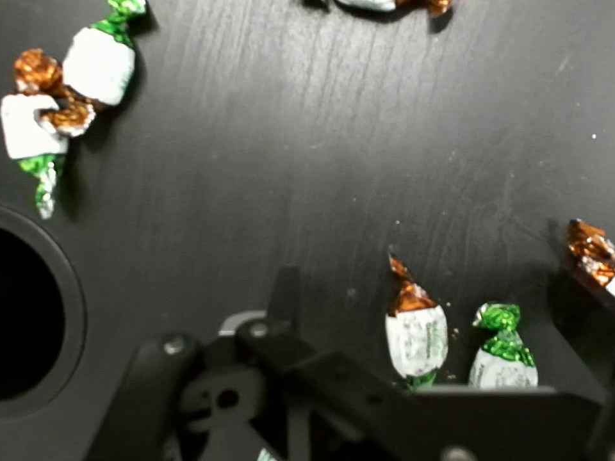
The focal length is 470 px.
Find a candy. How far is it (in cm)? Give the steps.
Position in the image: (416, 317)
Edge pixels: (385, 321), (446, 321)
Apparent span = 446 - 385 = 61 px
Real span ≈ 2.0 cm
Distance from the camera = focal length * real span / apparent span = 470 * 2.0 / 61 = 15.4 cm
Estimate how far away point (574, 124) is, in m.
0.161
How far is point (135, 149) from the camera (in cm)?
17.6
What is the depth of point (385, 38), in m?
0.164
